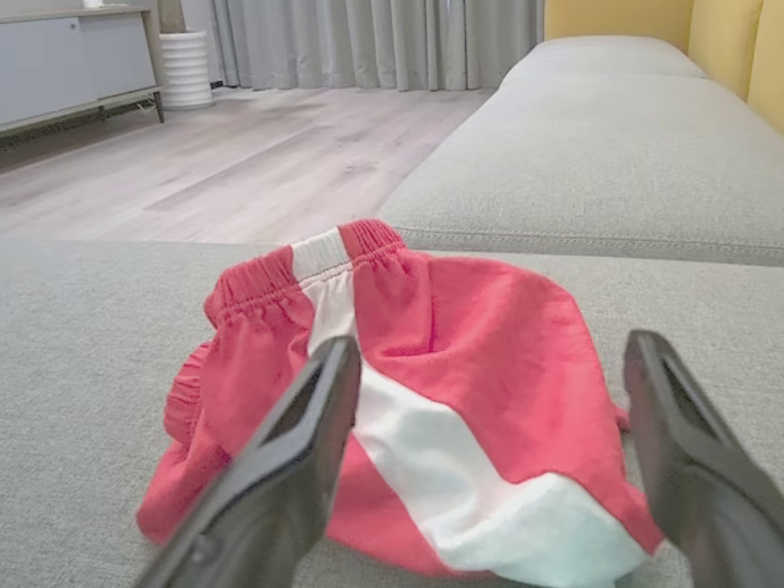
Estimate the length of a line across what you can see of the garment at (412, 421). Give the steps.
Actual span ≈ 11.6 cm
Edge pixels: (395, 563), (432, 256)
Span in pixels = sqrt((432 - 395)^2 + (563 - 256)^2) = 309 px
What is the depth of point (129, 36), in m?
2.71
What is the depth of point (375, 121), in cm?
288.9
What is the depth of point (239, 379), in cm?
22.5
